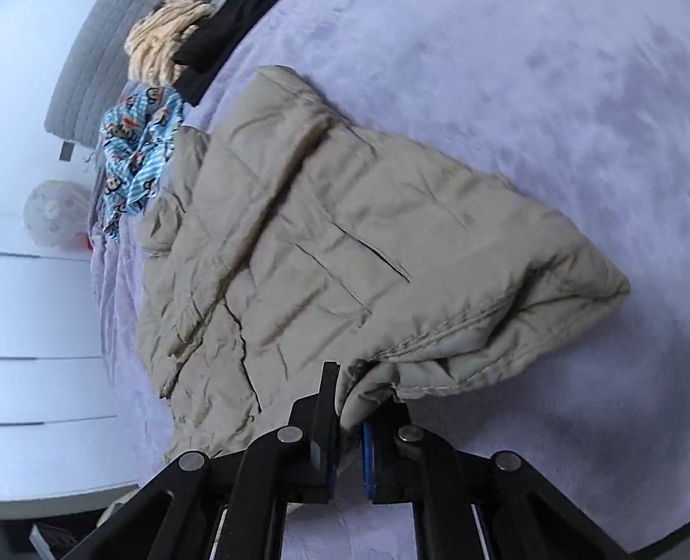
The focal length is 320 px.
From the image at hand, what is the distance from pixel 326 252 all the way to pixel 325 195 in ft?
0.170

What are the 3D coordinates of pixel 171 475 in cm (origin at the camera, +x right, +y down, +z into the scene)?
(-4.3, 4.8, 5.9)

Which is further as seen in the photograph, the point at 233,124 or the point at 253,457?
the point at 233,124

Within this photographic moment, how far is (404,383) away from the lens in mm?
94

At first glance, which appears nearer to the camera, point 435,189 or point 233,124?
point 435,189

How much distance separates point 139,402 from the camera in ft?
2.109

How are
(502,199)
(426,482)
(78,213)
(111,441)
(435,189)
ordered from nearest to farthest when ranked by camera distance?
1. (426,482)
2. (502,199)
3. (435,189)
4. (111,441)
5. (78,213)

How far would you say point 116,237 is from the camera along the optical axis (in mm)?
859

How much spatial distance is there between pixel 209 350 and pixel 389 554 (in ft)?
1.058

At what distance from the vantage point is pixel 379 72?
0.885ft

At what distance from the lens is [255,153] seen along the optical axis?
0.323m

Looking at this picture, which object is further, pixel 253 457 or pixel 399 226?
pixel 399 226

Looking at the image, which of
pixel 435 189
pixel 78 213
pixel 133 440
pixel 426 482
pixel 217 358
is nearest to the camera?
pixel 426 482

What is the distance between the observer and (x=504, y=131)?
0.199 m

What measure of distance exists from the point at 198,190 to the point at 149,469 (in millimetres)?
717

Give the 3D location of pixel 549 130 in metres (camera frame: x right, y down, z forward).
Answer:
(0.147, -0.110, 0.178)

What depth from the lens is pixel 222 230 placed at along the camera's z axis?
0.346 metres

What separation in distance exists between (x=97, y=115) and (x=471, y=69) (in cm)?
184.3

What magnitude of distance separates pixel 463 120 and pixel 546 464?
25.7 centimetres

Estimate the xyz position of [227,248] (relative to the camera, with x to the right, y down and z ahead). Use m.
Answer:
(-0.131, -0.036, 0.340)

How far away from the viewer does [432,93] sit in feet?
0.775

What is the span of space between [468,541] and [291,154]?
304 millimetres

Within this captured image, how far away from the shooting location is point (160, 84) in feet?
2.432
